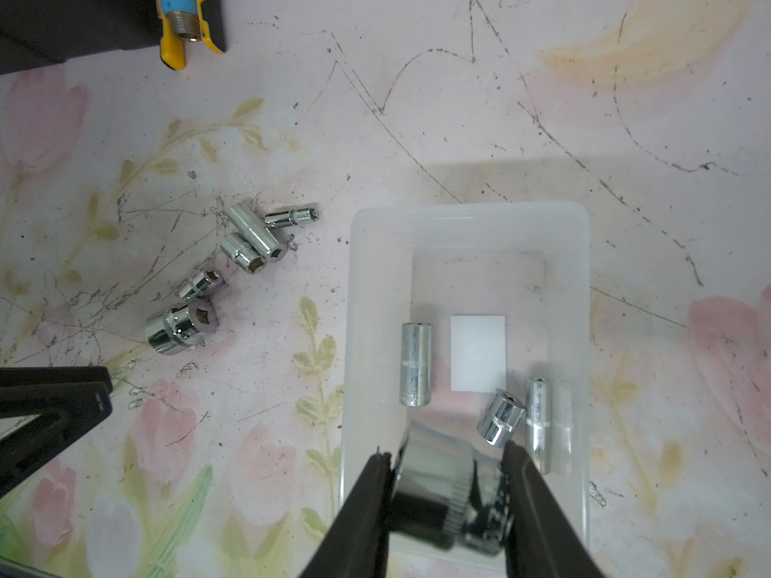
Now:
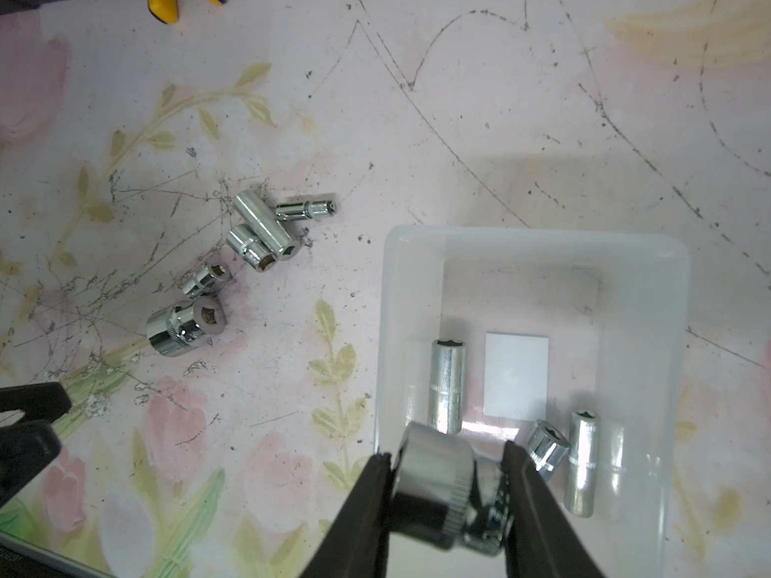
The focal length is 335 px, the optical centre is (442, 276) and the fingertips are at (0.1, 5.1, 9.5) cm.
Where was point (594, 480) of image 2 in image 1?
[549, 438]
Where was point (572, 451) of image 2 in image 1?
[528, 413]
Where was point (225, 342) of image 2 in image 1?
[217, 342]
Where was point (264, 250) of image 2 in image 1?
[253, 253]
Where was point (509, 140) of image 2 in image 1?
[463, 150]
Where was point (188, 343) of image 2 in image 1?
[183, 341]
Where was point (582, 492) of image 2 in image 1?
[539, 450]
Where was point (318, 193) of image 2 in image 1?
[303, 203]
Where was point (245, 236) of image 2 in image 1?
[237, 243]
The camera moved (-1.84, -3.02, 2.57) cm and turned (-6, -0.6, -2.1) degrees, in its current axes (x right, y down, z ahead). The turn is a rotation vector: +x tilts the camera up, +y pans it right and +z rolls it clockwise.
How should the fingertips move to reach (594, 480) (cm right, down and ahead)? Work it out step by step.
In image 1: (549, 438)
Lens distortion: small
Without the rotation = (549, 438) rotated by (6, 0.6, 2.1) degrees = (543, 401)
Disparity in y = 401 - 480 = -79 px
Pixels from centre = 401 - 276 = 125 px
Depth = (focal length × move down - pixels from centre × move ahead) / disparity = (335 × (-3.02) - 125 × 2.57) / (-79) = (-1011.7 - 321.25) / (-79) = -1332.95 / (-79) = 16.9 cm
Right of the camera ≈ 7.7 cm
Down from the camera ≈ 9.6 cm
From the fingertips = (right, down, depth) - fingertips = (7.7, 9.6, 16.9) - (0.1, 5.1, 9.5) = (7.6, 4.5, 7.4) cm
Between the fingers? no
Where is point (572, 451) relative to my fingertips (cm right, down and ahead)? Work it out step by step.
In image 1: (528, 413)
Lens distortion: small
Without the rotation = (528, 413) rotated by (6, 0.6, 2.1) degrees = (524, 377)
Disparity in y = 377 - 451 = -74 px
Pixels from centre = 377 - 276 = 101 px
Depth = (focal length × move down - pixels from centre × move ahead) / disparity = (335 × (-3.02) - 101 × 2.57) / (-74) = (-1011.7 - 259.57) / (-74) = -1271.27 / (-74) = 17.2 cm
Right of the camera ≈ 6.7 cm
Down from the camera ≈ 8.4 cm
From the fingertips = (right, down, depth) - fingertips = (6.7, 8.4, 17.2) - (0.1, 5.1, 9.5) = (6.6, 3.3, 7.7) cm
Between the fingers? no
